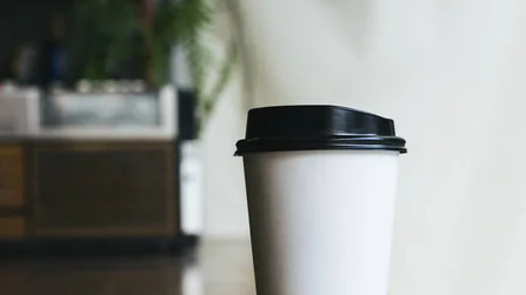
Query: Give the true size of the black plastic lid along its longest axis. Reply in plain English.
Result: It's about 8.6 centimetres long.
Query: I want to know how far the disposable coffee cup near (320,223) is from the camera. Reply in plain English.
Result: The camera is 74.4 centimetres from the disposable coffee cup near (320,223).
